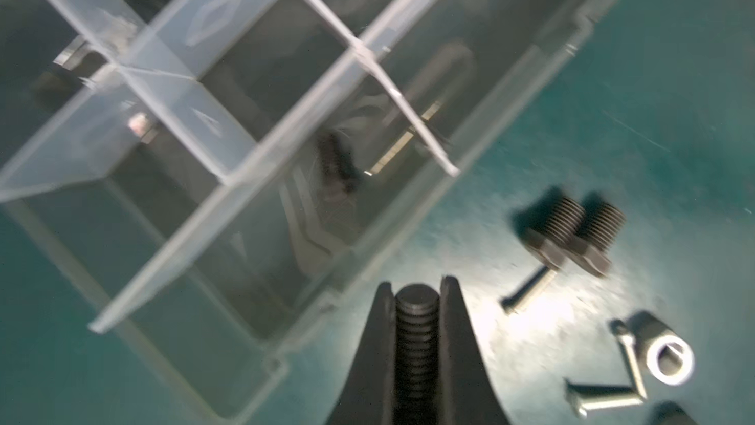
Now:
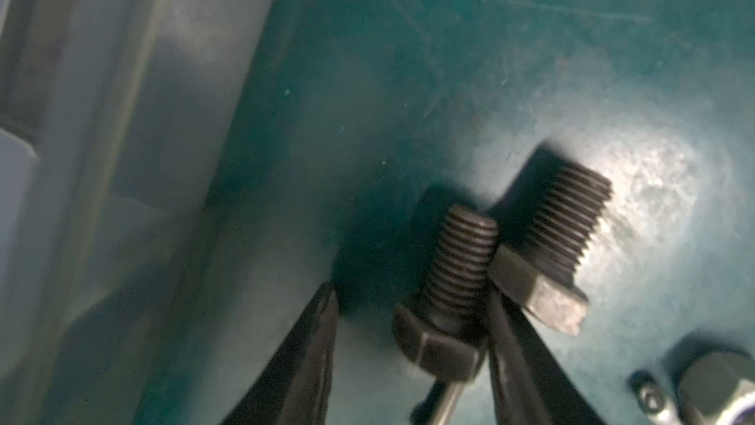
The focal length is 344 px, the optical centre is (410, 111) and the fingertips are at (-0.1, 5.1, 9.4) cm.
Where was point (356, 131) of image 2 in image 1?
[528, 145]
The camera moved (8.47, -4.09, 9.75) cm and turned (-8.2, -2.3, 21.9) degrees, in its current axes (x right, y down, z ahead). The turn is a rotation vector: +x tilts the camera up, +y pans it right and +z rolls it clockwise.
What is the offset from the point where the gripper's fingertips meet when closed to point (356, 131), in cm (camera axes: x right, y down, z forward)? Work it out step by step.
In image 1: (528, 145)
Lens distortion: small
Without the rotation = (528, 145) rotated by (8.2, 2.3, -21.9) degrees = (539, 47)
Shift in x = 539 − 356 = 183 px
Pixels from centre = 539 − 410 = 129 px
Depth = (focal length × move right − pixels from centre × move ahead) ÷ shift = (344 × 8.47 − 129 × 9.75) ÷ 183 = (2913.68 − 1257.75) ÷ 183 = 1655.93 ÷ 183 = 9.0 cm
Right of the camera = (x − centre x) × depth ÷ focal length = (356 − 410) × 9.0 ÷ 344 = -1.4 cm
Down from the camera = (y − centre y) × depth ÷ focal length = (131 − 111) × 9.0 ÷ 344 = 0.5 cm
Offset = (right, down, depth) − fingertips = (-1.4, 0.5, 9.0) − (-0.1, 5.1, 9.4) = (-1.3, -4.6, -0.4) cm
Between the fingers? no
